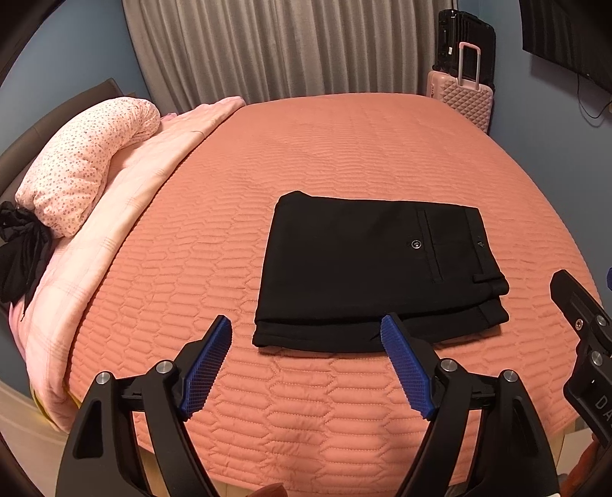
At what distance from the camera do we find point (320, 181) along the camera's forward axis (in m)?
0.51

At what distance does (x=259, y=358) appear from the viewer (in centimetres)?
27.0

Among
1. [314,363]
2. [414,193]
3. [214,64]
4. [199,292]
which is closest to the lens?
[314,363]

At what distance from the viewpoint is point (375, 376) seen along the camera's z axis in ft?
0.79

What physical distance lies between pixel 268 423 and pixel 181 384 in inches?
8.17

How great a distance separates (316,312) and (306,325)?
19 mm

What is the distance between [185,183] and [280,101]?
0.82 metres

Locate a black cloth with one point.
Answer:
[19,252]

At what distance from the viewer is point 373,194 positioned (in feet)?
1.51

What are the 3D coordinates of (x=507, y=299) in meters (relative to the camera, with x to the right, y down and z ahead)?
(0.315, 0.070, 0.268)

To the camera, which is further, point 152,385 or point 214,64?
point 214,64

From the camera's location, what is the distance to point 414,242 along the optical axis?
33.3 centimetres

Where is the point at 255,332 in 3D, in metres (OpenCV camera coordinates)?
(-0.063, 0.094, 0.270)

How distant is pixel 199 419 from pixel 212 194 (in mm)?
482

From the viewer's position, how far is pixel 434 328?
247 millimetres

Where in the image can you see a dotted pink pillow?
(88, 160)

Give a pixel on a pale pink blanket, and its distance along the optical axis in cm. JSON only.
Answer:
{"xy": [126, 213], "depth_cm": 48.7}

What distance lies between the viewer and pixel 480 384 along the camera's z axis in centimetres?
6.1

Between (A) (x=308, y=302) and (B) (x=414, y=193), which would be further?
(B) (x=414, y=193)

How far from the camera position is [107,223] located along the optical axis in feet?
1.51

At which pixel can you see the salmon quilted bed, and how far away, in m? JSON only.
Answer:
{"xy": [344, 152], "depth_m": 0.587}
